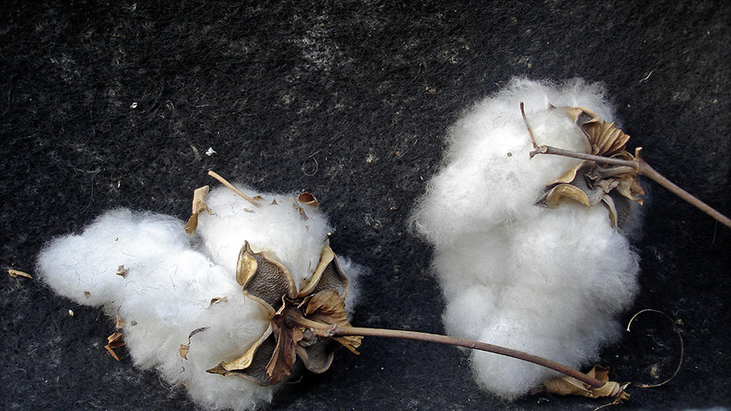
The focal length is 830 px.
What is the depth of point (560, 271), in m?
0.283
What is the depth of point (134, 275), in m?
0.276
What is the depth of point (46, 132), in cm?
29.1
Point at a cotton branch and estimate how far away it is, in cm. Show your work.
Position in the image: (460, 343)
Opposite edges: (318, 330), (602, 382)
Apparent size = sqrt((602 - 318)**2 + (382 - 330)**2) = 289 px
Actual size ~ 9.0 cm
Depth = focal length * actual size / apparent size = 830 * 9.0 / 289 = 25.8 cm
